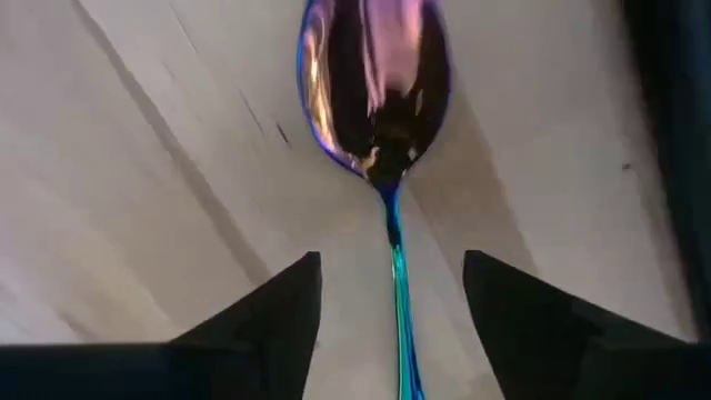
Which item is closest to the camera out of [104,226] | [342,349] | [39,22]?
[39,22]

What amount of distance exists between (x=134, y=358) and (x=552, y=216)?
0.459 ft

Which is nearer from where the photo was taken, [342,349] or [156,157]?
[156,157]

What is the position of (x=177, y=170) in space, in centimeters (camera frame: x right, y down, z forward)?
(-6.0, -1.1, 12.0)

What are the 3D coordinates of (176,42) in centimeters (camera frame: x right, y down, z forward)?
(-5.5, -4.8, 10.8)

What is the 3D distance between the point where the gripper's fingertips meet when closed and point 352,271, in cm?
3.2

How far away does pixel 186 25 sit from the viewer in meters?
0.107

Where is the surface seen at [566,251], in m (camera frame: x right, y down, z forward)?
(0.083, 0.020, 0.142)

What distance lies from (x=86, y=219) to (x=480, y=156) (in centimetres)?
13.9

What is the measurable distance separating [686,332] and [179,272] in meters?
0.217

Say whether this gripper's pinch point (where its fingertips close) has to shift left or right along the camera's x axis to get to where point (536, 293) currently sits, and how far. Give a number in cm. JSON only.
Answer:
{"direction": "right", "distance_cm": 2.7}

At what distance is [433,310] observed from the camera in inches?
5.75

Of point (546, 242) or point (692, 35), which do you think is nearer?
point (692, 35)

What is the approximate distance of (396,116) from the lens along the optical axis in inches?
4.32

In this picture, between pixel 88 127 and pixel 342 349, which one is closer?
pixel 88 127

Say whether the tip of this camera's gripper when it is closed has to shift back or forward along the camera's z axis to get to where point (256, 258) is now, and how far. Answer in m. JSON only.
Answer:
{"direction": "forward", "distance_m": 0.024}

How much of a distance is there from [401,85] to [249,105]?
0.159 feet

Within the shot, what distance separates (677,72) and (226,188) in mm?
153

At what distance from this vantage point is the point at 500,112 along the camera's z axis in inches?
4.81

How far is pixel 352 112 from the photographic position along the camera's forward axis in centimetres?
10.8

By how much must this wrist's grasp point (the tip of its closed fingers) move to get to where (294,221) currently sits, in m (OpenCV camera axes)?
(-0.033, -0.012, 0.020)

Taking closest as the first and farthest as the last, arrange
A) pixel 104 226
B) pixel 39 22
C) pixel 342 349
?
pixel 39 22 → pixel 104 226 → pixel 342 349

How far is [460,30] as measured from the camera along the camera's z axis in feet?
0.370

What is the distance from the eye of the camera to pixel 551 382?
0.066m

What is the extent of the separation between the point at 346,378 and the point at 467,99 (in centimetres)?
12.2

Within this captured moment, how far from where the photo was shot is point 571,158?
129 mm

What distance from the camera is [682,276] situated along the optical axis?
14.9 centimetres
